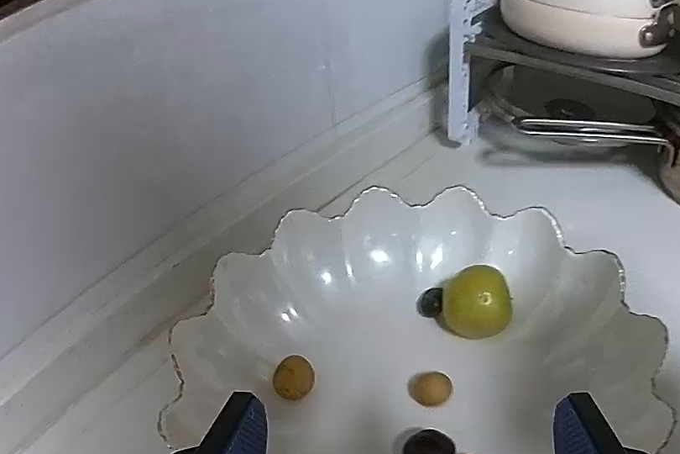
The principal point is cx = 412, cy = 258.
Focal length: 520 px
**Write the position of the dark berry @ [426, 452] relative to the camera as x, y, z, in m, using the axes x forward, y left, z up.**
(0.266, -0.009, -0.101)

